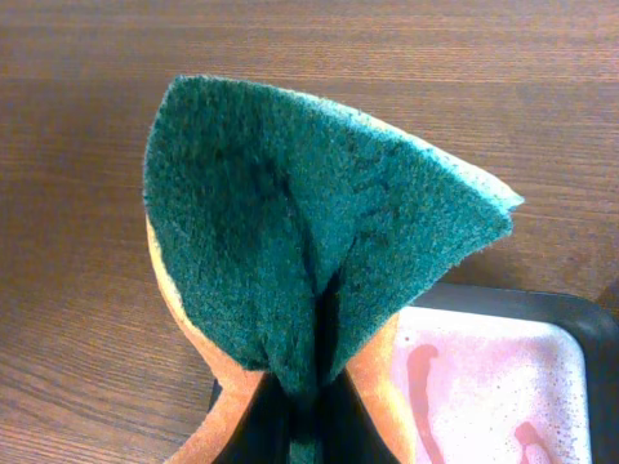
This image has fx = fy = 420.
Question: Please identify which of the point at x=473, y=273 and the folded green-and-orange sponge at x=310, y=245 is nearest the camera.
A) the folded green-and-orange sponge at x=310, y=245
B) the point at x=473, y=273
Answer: A) the folded green-and-orange sponge at x=310, y=245

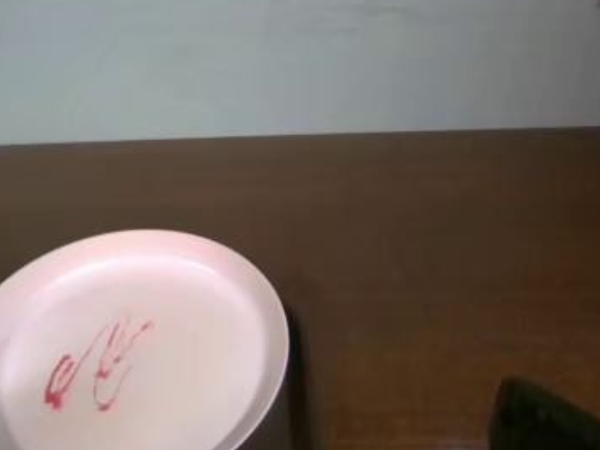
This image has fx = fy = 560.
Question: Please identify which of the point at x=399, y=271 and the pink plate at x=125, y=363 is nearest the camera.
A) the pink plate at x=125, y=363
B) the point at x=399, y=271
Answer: A) the pink plate at x=125, y=363

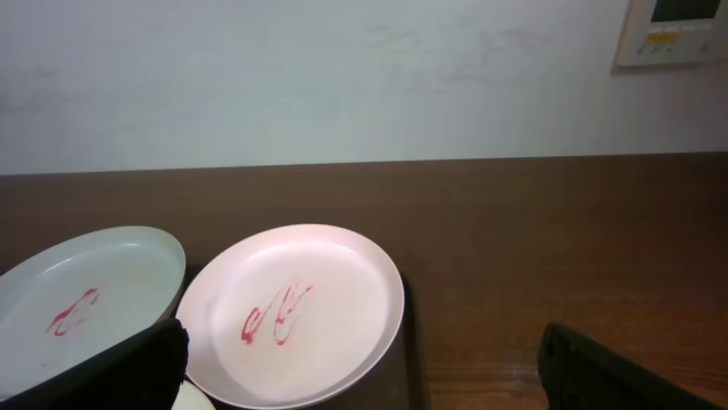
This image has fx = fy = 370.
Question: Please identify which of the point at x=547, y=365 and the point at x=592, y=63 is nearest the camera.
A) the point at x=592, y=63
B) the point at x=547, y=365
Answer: B) the point at x=547, y=365

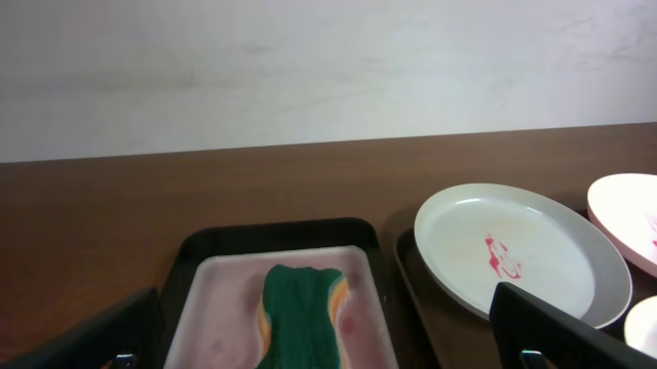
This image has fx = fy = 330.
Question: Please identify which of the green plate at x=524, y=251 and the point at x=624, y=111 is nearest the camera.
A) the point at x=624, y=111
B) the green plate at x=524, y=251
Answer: B) the green plate at x=524, y=251

